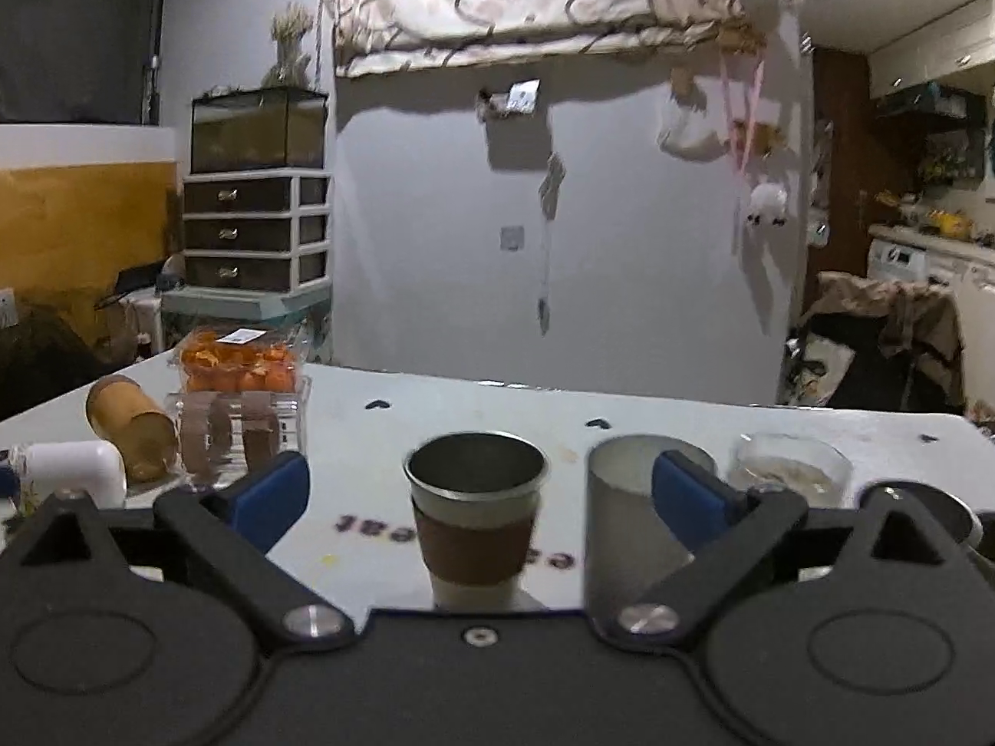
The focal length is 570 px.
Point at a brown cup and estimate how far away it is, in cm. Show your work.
Pixel: (471, 553)
Opposite edges: (415, 517), (533, 525)
Size in the image = sqrt((533 - 415)**2 + (525 - 517)**2) = 118 px
Real size ~ 6.6 cm
Depth = focal length * real size / size in the image = 570 * 6.6 / 118 = 31.9 cm
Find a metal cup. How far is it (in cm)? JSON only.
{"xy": [633, 549], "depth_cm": 27.7}
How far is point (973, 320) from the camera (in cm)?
160.3
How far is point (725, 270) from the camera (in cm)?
118.9
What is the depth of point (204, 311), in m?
1.192
